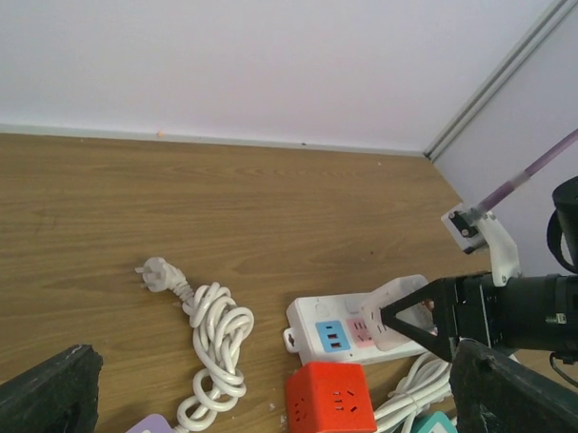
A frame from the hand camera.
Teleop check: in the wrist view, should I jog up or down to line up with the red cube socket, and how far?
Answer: Moving 197 millimeters down aligns it.
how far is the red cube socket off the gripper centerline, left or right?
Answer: Approximately 48 millimeters to the right.
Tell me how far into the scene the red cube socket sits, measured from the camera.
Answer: It's about 317 millimeters away.
